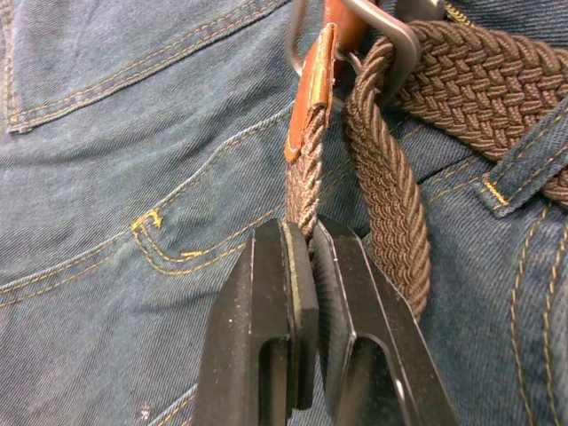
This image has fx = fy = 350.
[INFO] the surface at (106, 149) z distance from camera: 16.2 cm.
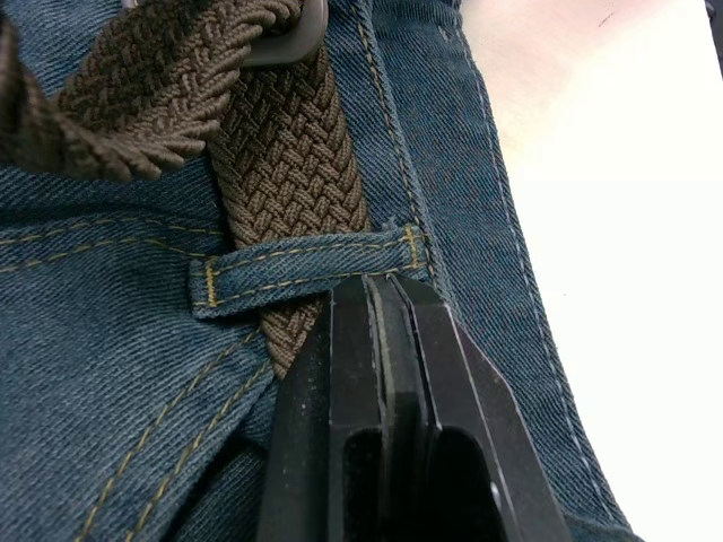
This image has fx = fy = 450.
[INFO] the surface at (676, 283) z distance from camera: 12.7 cm.
